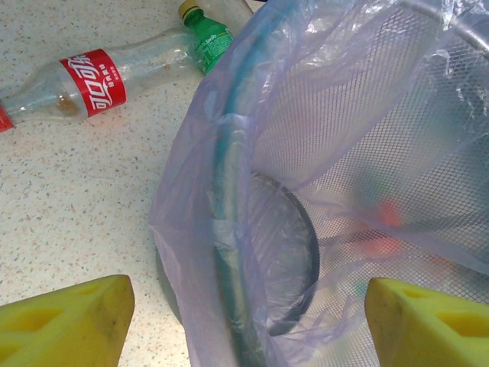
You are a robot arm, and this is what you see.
1. To approach the translucent pale-purple plastic bag liner at pixel (350, 102) from the side facing the green bottle at pixel (215, 36), do I come in from the left or right, in the camera view?
left
2. If someone said the translucent pale-purple plastic bag liner at pixel (350, 102) is farther from the camera than the green bottle at pixel (215, 36), would they be wrong or right?
wrong
3. If this image were a map with north pointing up, which of the translucent pale-purple plastic bag liner at pixel (350, 102) or the green bottle at pixel (215, 36) would lie further north?
the green bottle
4. If a robot asked for the item further left, in the camera's view, chose wrongly, which did it take, the green bottle at pixel (215, 36) or the translucent pale-purple plastic bag liner at pixel (350, 102)?
the translucent pale-purple plastic bag liner
